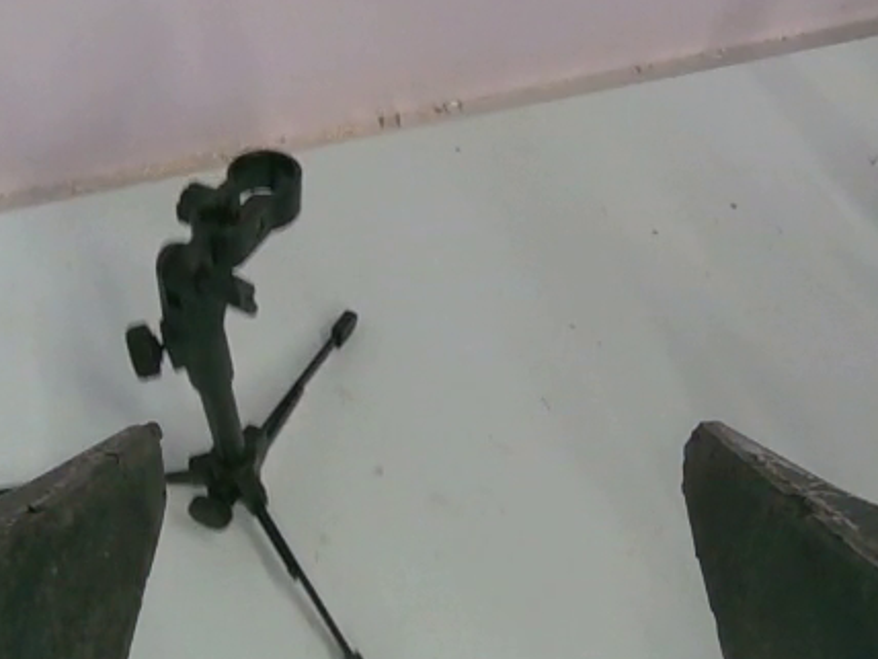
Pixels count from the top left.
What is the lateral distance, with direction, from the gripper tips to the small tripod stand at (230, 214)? Looks like 0.073 metres left.
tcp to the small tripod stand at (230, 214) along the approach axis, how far 0.162 metres forward.
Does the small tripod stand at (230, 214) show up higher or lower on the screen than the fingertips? In the picture, the small tripod stand at (230, 214) appears higher than the fingertips.
